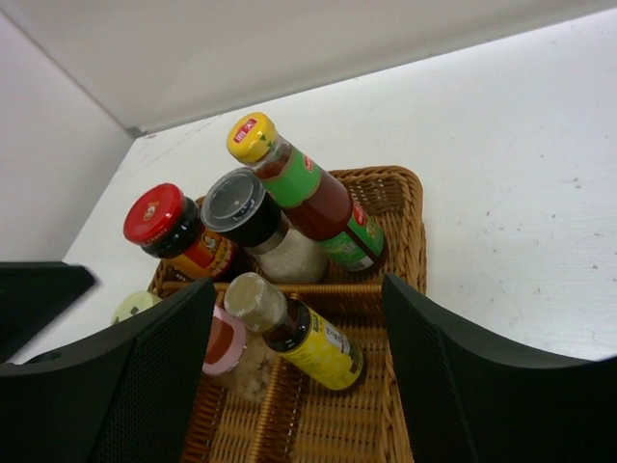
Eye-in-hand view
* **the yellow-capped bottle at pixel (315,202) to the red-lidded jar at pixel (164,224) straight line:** 14 cm
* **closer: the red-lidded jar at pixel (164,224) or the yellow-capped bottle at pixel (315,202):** The yellow-capped bottle
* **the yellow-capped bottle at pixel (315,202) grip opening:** 4 cm
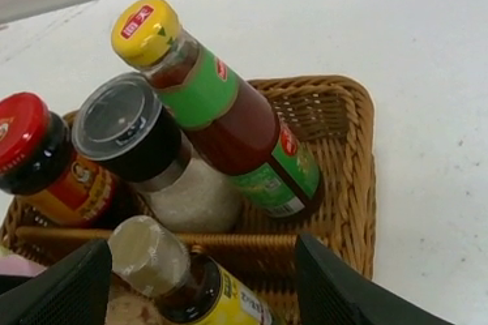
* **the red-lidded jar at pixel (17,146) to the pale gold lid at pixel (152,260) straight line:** 16 cm
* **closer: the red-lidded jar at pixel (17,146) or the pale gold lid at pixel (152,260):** The pale gold lid
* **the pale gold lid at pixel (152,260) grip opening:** 4 cm
